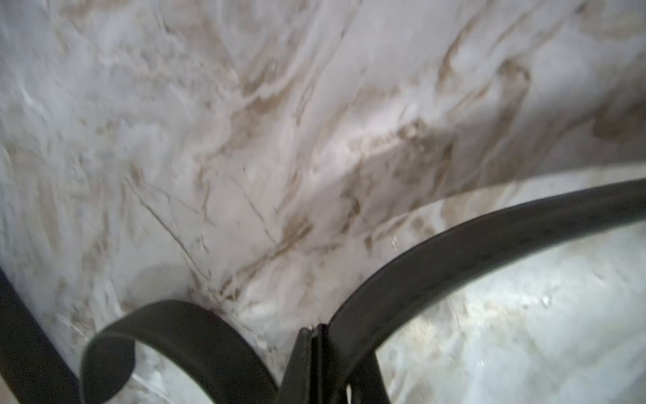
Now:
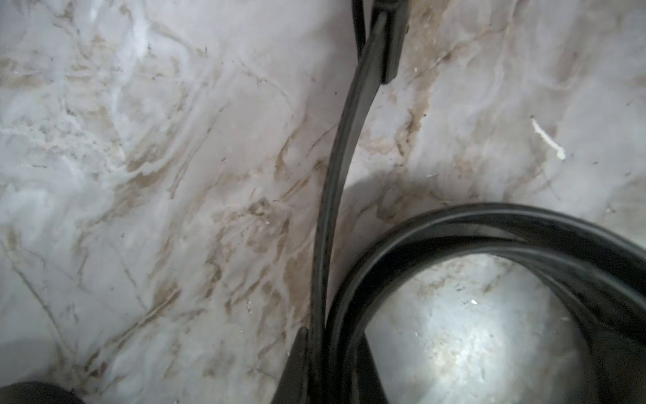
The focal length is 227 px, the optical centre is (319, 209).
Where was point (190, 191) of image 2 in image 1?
[320, 115]
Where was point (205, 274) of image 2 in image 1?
[341, 209]
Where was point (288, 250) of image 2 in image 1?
[449, 181]
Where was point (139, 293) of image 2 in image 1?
[266, 226]
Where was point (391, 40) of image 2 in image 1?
out of view
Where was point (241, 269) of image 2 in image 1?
[385, 203]
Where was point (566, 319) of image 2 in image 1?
out of view
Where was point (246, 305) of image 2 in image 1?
[391, 241]
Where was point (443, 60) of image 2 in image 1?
out of view
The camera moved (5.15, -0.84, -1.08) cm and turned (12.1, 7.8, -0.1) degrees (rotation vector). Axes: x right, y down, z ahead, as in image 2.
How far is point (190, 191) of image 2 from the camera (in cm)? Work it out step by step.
Same point in image 1: (320, 115)
Lens distortion: small
Without the rotation = (320, 115) rotated by (-12.1, -7.8, 0.1) degrees = (290, 167)
Parallax in x = 290 − 190 = 100 px
Pixels from centre = 290 − 319 = -29 px
Depth = (focal length × move right − pixels from centre × move ahead) ÷ parallax = (227 × 5.15 − (-29) × (-1.08)) ÷ 100 = (1169.05 − 31.32) ÷ 100 = 1137.73 ÷ 100 = 11.4 cm
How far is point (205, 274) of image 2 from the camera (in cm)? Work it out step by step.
Same point in image 1: (341, 209)
Lens distortion: small
Without the rotation = (341, 209) rotated by (-12.1, -7.8, 0.1) degrees = (310, 258)
Parallax in x = 310 − 205 = 105 px
Pixels from centre = 310 − 319 = -9 px
Depth = (focal length × move right − pixels from centre × move ahead) ÷ parallax = (227 × 5.15 − (-9) × (-1.08)) ÷ 105 = (1169.05 − 9.72) ÷ 105 = 1159.33 ÷ 105 = 11.0 cm
